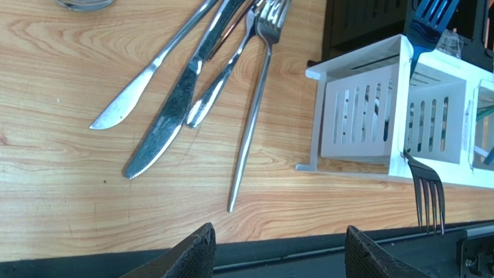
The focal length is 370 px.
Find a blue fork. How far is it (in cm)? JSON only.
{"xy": [434, 7], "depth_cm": 26.9}
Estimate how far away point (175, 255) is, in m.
0.107
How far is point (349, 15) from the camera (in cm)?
35.2
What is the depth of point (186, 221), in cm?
33.5
